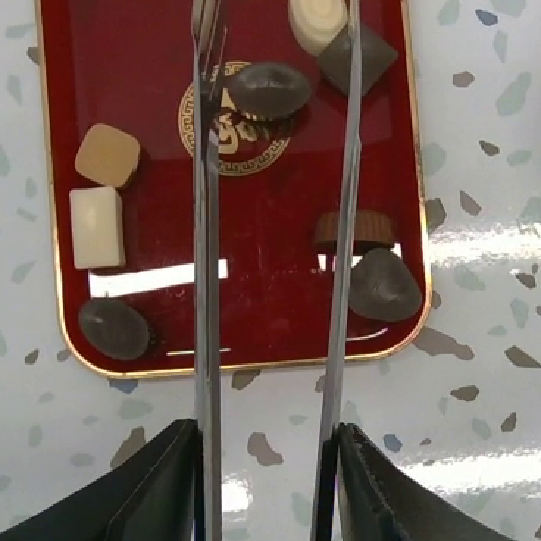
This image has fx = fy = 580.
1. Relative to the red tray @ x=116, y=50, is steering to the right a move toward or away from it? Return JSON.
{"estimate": "away from"}
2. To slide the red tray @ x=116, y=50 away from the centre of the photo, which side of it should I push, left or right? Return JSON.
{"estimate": "right"}
